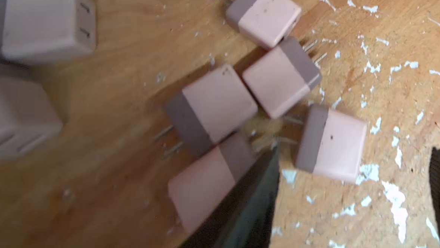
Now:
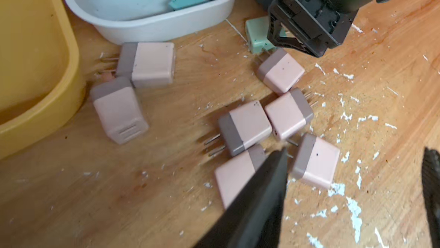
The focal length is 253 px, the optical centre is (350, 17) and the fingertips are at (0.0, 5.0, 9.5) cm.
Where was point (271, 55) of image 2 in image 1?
out of view
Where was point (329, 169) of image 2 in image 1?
[352, 152]
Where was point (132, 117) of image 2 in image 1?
out of view
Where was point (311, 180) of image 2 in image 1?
[326, 175]
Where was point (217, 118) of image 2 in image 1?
[165, 101]
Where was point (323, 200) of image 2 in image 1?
[349, 191]
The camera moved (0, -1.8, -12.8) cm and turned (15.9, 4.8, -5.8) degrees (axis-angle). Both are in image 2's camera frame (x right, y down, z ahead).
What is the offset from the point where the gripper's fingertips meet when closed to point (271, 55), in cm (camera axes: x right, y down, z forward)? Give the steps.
Same point in image 1: out of view, so can't triangulate
Depth by eye ≈ 32.0 cm
Right of the camera ≈ -10.1 cm
Down from the camera ≈ 4.5 cm
From the fingertips = (right, down, depth) − fingertips = (-10.1, 4.5, 32.0) − (0.0, 5.0, 9.5) = (-10.1, -0.5, 22.5) cm
Between the fingers? no
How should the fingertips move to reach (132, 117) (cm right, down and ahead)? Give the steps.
Same point in image 1: out of view, so can't triangulate
Depth by eye ≈ 22.3 cm
Right of the camera ≈ -19.4 cm
Down from the camera ≈ 8.2 cm
From the fingertips = (right, down, depth) − fingertips = (-19.4, 8.2, 22.3) − (0.0, 5.0, 9.5) = (-19.4, 3.2, 12.8) cm
Between the fingers? no
